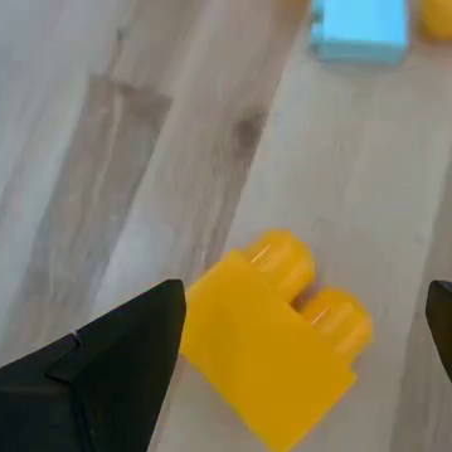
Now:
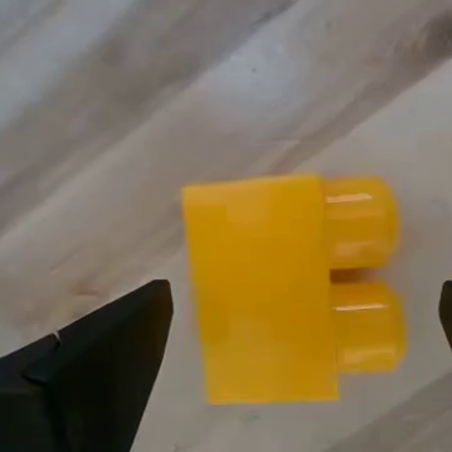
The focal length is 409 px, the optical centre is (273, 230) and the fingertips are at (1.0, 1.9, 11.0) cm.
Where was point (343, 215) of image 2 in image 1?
[269, 265]
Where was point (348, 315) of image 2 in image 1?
[322, 322]
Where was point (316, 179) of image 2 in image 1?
[237, 253]
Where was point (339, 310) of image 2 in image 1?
[314, 323]
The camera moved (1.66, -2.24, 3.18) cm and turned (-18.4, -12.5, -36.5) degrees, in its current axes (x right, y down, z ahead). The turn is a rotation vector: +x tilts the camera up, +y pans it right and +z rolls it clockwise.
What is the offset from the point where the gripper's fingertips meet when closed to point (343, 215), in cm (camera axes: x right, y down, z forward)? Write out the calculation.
Match in image 1: (269, 265)
Lens distortion: small
With the camera's turn undone = (269, 265) rotated by (18.4, 12.5, 36.5) degrees = (376, 159)
Disparity in y = 159 − 215 = -56 px
Pixels from centre = 159 − 230 = -71 px
Depth = (focal length × move down − pixels from centre × move ahead) / disparity = (409 × (-2.24) − (-71) × 3.18) / (-56) = (-916.16 − (-225.78)) / (-56) = -690.38 / (-56) = 12.3 cm
Right of the camera = (x − centre x) × depth / focal length = (343 − 273) × 12.3 / 409 = 2.1 cm
Down from the camera = (y − centre y) × depth / focal length = (215 − 230) × 12.3 / 409 = -0.5 cm
Offset = (right, down, depth) − fingertips = (2.1, -0.5, 12.3) − (1.0, 1.9, 11.0) = (1.1, -2.4, 1.3) cm
Would closing now pinch that exact spot? no
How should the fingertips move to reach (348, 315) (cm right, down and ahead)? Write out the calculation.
Match in image 1: (322, 322)
Lens distortion: small
With the camera's turn undone = (322, 322) rotated by (18.4, 12.5, 36.5) degrees = (383, 237)
Disparity in y = 237 − 315 = -78 px
Pixels from centre = 237 − 230 = 7 px
Depth = (focal length × move down − pixels from centre × move ahead) / disparity = (409 × (-2.24) − 7 × 3.18) / (-78) = (-916.16 − 22.26) / (-78) = -938.42 / (-78) = 12.0 cm
Right of the camera = (x − centre x) × depth / focal length = (348 − 273) × 12.0 / 409 = 2.2 cm
Down from the camera = (y − centre y) × depth / focal length = (315 − 230) × 12.0 / 409 = 2.5 cm
Offset = (right, down, depth) − fingertips = (2.2, 2.5, 12.0) − (1.0, 1.9, 11.0) = (1.2, 0.6, 1.0) cm
Would closing now pinch that exact spot? maybe
